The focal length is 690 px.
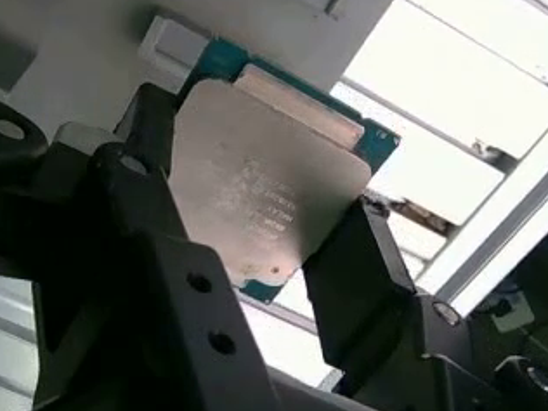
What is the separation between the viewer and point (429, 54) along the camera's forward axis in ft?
0.92

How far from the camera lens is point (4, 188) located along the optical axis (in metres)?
0.10

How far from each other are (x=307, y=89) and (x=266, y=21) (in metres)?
0.13

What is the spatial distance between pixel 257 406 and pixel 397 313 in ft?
0.20

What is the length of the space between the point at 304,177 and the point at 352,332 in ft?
0.11

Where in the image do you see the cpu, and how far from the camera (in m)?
(264,184), 0.144 m

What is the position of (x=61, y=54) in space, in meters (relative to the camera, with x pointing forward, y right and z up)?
(0.263, -0.083, 0.059)

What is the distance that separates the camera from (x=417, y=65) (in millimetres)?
281

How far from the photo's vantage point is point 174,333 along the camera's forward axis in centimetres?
7.4

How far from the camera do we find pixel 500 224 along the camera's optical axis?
1.060ft

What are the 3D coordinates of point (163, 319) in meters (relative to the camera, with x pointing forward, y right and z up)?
(0.076, -0.012, -0.013)

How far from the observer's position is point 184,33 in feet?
0.82

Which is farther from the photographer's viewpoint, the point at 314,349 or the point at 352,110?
the point at 314,349

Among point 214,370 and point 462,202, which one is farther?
point 462,202

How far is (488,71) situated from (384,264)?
0.582ft

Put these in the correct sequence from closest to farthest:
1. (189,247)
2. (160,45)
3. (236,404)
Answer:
(236,404)
(189,247)
(160,45)

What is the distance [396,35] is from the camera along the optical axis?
0.898 feet

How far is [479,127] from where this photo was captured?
0.30m
